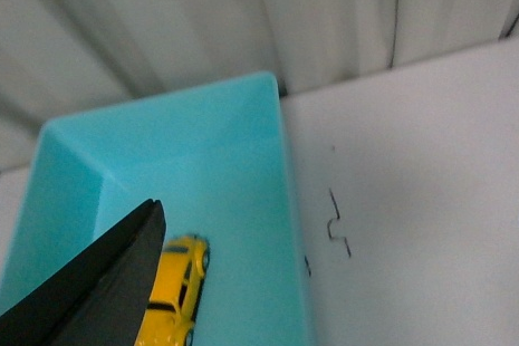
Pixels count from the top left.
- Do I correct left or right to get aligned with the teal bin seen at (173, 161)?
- Easy: left.
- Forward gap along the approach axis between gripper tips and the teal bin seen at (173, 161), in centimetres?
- About 32.8 cm.
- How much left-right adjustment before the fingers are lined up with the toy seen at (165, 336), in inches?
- Looks like 4.6 in to the left.
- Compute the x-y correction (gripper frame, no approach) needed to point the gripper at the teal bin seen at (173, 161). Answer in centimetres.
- Move 14.5 cm to the left and 23.2 cm down.
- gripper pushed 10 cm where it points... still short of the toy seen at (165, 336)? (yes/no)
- Yes.
